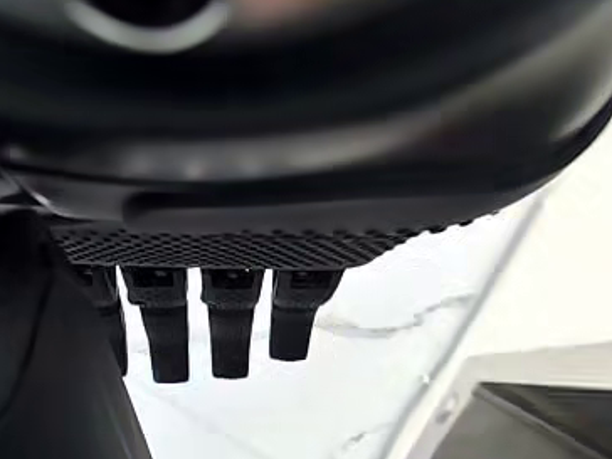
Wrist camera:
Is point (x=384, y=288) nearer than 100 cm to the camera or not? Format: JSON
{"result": true}
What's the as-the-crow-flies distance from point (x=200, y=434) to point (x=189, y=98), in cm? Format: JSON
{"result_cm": 57.3}
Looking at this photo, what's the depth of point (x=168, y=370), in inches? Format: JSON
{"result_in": 6.6}
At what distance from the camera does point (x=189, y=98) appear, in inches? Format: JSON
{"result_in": 2.0}
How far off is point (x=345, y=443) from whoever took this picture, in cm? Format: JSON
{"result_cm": 54.2}
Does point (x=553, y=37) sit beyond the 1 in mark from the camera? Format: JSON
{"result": true}
